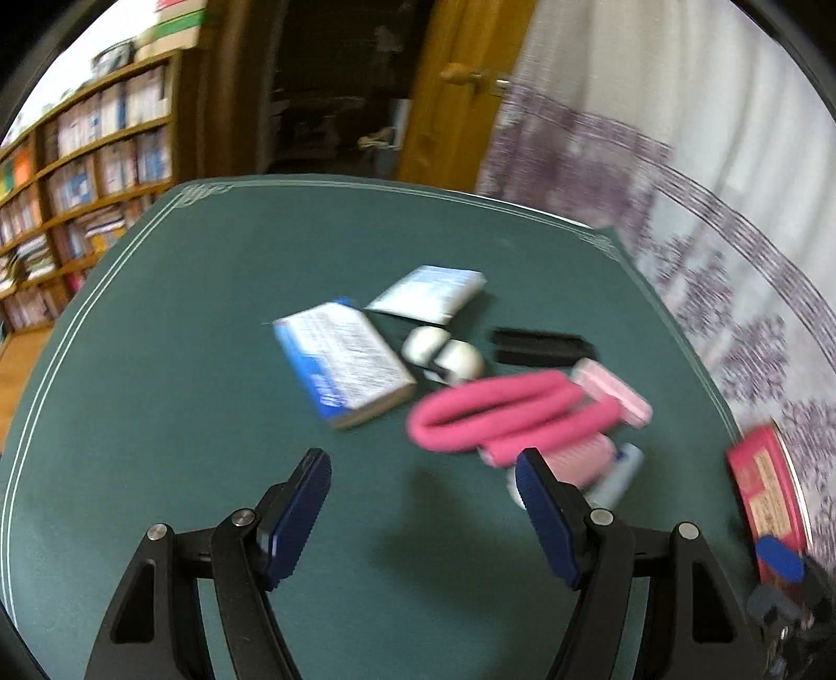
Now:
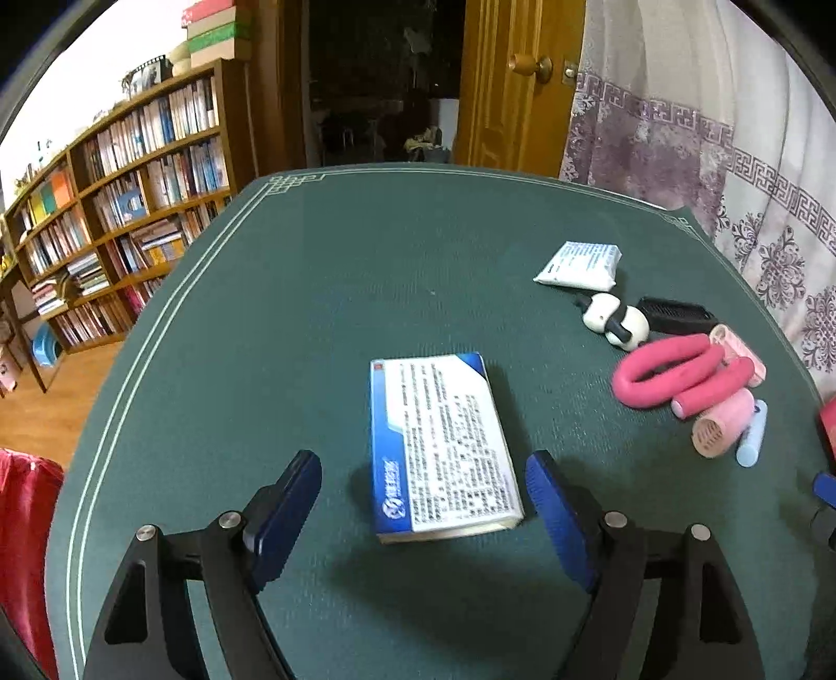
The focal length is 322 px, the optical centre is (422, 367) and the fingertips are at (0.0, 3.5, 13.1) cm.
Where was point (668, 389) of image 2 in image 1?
[474, 436]
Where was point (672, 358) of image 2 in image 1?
[489, 401]
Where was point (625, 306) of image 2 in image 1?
[454, 341]
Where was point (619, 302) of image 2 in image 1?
[448, 336]
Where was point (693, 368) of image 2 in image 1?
[512, 414]
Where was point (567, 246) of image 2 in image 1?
[417, 271]
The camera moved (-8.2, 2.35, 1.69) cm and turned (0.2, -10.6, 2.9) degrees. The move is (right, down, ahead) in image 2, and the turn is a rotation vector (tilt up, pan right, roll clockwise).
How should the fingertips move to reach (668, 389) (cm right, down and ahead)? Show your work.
Same point in image 1: (474, 436)
Lens distortion: too large to triangulate
Depth by eye ≈ 14.8 cm
Right of the camera ≈ 14.4 cm
Down from the camera ≈ 1.3 cm
From the fingertips = (right, down, depth) - fingertips = (14.4, 1.3, 14.8) - (0.0, 3.5, 13.1) = (14.4, -2.2, 1.7) cm
Between the fingers? no
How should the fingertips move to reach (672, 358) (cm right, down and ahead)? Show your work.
Same point in image 1: (489, 401)
Lens distortion: too large to triangulate
Depth by eye ≈ 15.6 cm
Right of the camera ≈ 15.6 cm
Down from the camera ≈ -0.5 cm
From the fingertips = (right, down, depth) - fingertips = (15.6, -0.5, 15.6) - (0.0, 3.5, 13.1) = (15.6, -4.0, 2.5) cm
Between the fingers? no
